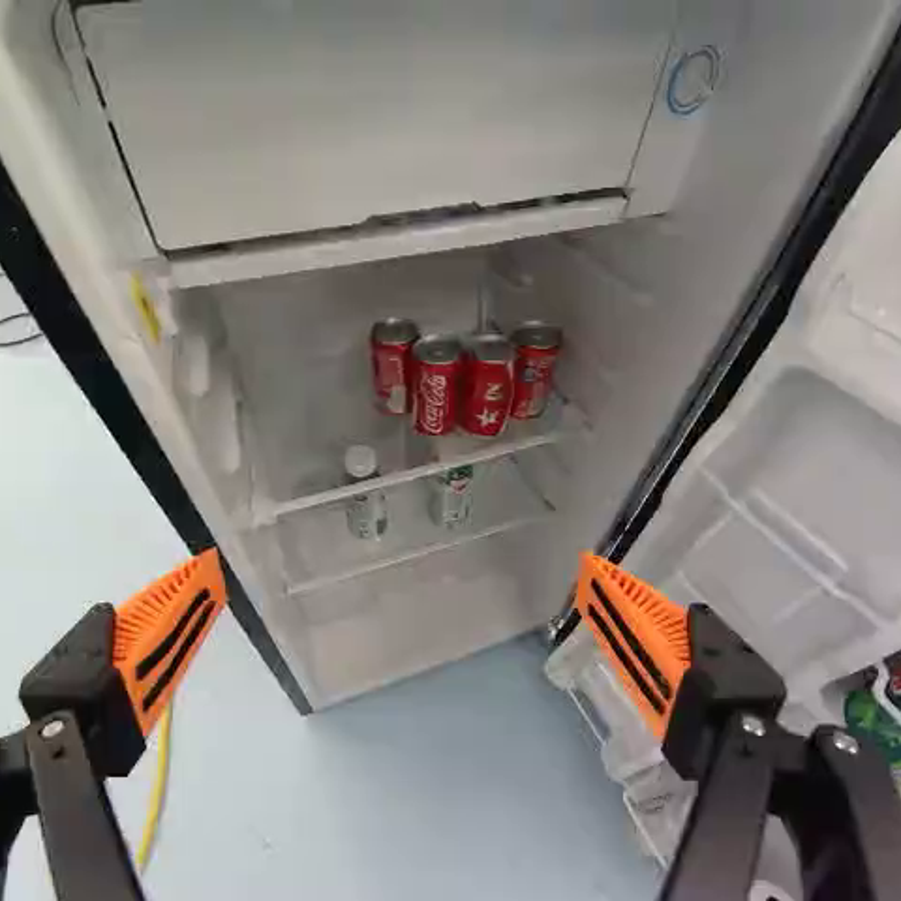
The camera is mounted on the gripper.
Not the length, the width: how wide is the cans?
2.0 in
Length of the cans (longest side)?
4.3 in
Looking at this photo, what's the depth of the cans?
18.5 in
